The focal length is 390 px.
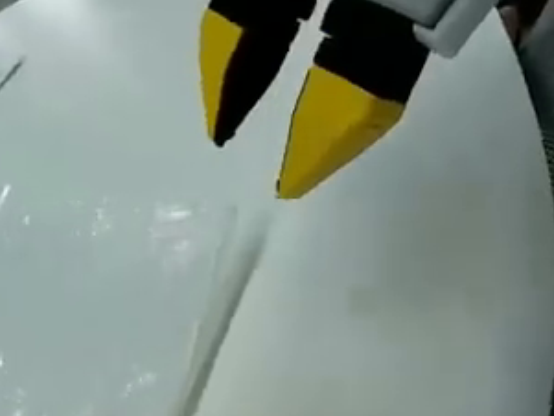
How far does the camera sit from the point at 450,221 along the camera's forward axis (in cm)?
17.2

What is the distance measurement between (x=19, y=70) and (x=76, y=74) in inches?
6.99

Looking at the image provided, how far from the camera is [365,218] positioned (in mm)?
183

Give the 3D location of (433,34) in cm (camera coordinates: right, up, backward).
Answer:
(4.2, 4.5, -8.8)

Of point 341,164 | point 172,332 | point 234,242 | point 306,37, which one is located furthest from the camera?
point 306,37

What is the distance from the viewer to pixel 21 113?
34.9cm

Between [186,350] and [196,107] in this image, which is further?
[196,107]

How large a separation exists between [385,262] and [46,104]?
1.155 ft

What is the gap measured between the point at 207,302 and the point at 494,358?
130 millimetres

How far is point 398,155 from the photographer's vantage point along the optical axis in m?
0.201

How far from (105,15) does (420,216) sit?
1.601 feet

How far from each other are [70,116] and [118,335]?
22.5 cm

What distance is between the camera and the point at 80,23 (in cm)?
47.9

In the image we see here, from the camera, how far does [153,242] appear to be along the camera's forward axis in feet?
0.656

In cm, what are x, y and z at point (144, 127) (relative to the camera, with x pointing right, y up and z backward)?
(-9.2, 5.9, -26.4)

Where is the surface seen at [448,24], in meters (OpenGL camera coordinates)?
(0.046, 0.046, -0.085)

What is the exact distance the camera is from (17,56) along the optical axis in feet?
1.623

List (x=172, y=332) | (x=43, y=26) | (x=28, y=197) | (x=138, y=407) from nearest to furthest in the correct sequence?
(x=138, y=407) < (x=172, y=332) < (x=28, y=197) < (x=43, y=26)

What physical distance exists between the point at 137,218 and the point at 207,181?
45 mm

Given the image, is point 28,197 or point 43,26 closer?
point 28,197

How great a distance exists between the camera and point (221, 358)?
0.510 feet

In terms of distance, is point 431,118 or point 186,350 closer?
point 186,350

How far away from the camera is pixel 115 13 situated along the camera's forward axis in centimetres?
44.9
